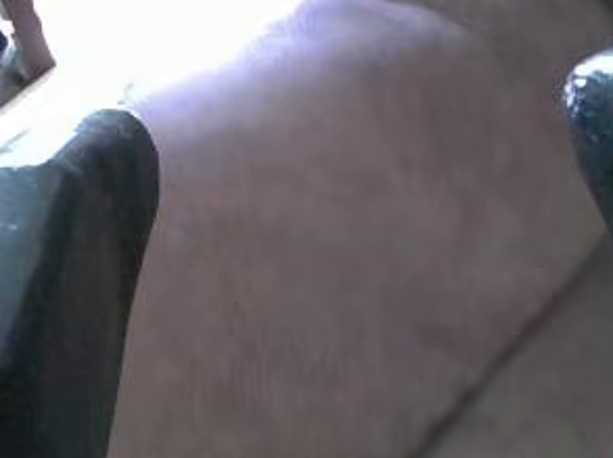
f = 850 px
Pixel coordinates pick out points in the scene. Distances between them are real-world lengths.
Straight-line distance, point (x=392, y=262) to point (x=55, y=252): 39.0cm.
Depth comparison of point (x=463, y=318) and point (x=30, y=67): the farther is point (x=30, y=67).
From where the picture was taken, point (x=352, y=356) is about 42.4cm away.
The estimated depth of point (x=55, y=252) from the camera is 6.5cm.
